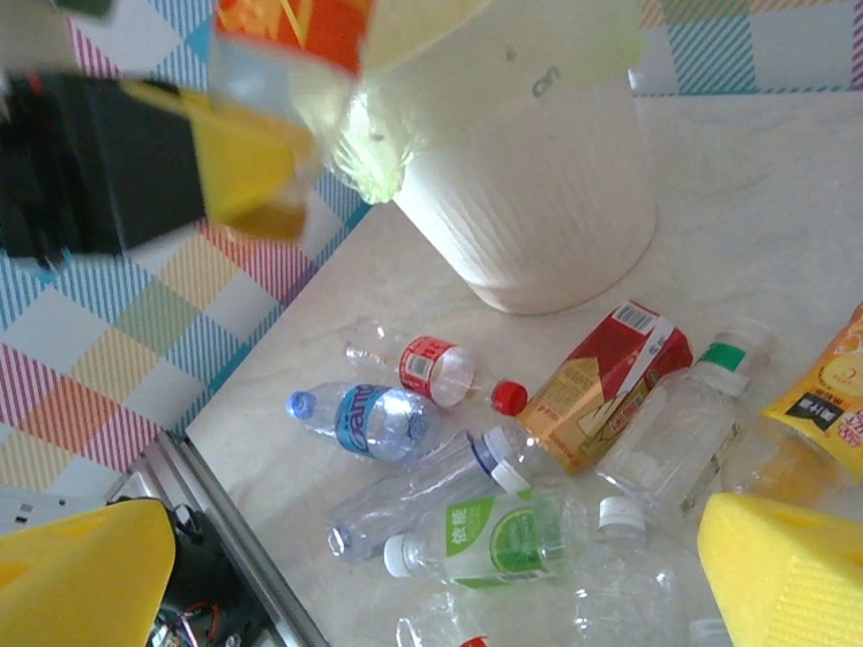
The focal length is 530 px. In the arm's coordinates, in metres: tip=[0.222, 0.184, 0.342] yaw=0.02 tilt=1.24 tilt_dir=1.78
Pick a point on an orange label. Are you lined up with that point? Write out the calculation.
Orange label: pixel (328, 30)
Spot straight below the gripper: below the picture
Error right in the picture ≈ -0.023 m
Error up in the picture ≈ 0.177 m
Picture right, in the arm's axes = (cos(yaw), sin(yaw)) = (cos(0.02), sin(0.02)) = (1.000, 0.020)
Picture up, in the arm's axes = (-sin(yaw), cos(yaw)) = (-0.020, 1.000)
Move = error right · picture right + error up · picture up = -0.023 · (1.000, 0.020) + 0.177 · (-0.020, 1.000) = (-0.027, 0.177) m
Target = tip + move = (0.222, 0.184) + (-0.027, 0.177) = (0.195, 0.361) m
Distance to move = √((-0.027)² + 0.177²) = 0.179 m
Lined up (within 0.02 m)? 0.179 ≥ 0.02, so no
